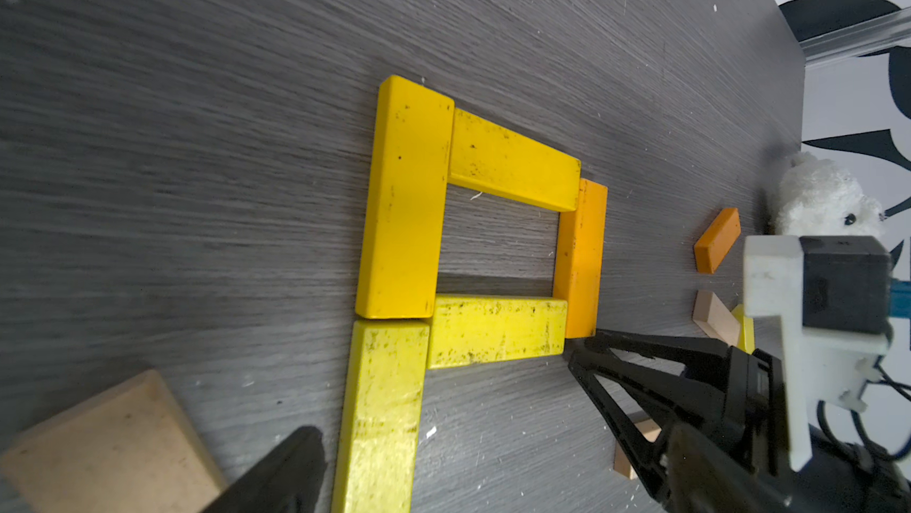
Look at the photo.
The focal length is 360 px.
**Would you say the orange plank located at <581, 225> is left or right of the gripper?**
Right

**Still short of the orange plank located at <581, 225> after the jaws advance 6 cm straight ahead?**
Yes

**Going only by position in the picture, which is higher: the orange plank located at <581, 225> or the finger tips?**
The orange plank located at <581, 225>

